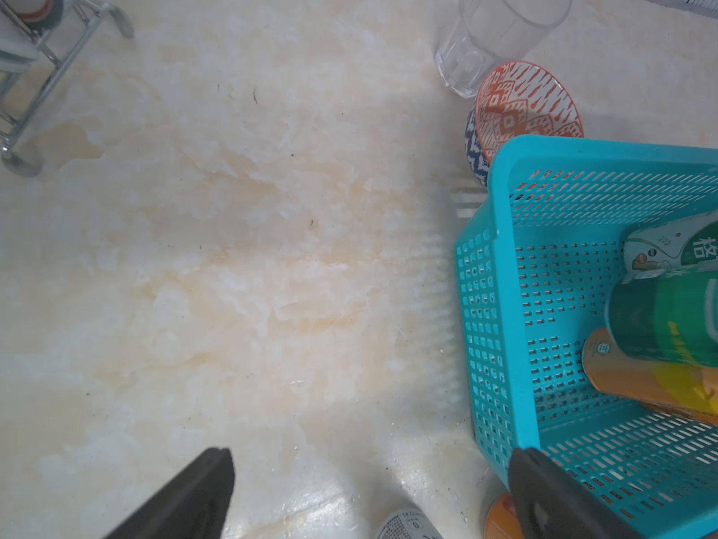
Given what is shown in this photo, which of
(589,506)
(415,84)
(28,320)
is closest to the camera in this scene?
(589,506)

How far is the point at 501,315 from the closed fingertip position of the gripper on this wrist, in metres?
0.122

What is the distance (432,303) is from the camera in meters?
0.276

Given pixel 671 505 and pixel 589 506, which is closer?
pixel 589 506

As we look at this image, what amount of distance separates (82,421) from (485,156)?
1.114ft

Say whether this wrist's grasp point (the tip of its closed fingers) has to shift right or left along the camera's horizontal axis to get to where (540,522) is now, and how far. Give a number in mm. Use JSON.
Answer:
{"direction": "right", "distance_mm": 45}

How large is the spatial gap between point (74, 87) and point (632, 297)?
45.5 centimetres

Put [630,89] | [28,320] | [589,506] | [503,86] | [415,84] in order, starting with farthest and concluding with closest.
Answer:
1. [630,89]
2. [415,84]
3. [503,86]
4. [28,320]
5. [589,506]

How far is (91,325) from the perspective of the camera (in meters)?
0.204

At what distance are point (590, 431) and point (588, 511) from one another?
314 millimetres

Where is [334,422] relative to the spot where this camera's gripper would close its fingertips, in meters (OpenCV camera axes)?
(-0.020, 0.062, 0.146)

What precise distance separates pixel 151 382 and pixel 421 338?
0.211m

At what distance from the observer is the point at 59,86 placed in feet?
0.712

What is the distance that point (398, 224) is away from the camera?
276mm

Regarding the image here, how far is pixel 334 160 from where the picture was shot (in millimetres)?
267

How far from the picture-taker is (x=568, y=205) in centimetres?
27.2

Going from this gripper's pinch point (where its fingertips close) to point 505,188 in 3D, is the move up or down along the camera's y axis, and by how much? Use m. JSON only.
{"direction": "up", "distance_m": 0.100}

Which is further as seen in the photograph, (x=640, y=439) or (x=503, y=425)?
(x=640, y=439)

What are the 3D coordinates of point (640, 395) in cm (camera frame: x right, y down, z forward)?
(24.8, 10.3, 25.9)

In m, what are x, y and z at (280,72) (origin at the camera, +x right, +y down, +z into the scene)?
(-0.066, -0.155, 0.263)

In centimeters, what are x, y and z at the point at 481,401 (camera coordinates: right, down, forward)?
(10.3, 10.3, 24.7)

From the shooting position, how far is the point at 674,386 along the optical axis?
0.763 feet

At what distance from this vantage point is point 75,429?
0.194 m

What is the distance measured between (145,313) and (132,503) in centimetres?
11.9

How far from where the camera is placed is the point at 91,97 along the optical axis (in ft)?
0.727

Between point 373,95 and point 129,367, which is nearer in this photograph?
point 129,367

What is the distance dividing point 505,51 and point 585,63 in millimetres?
203
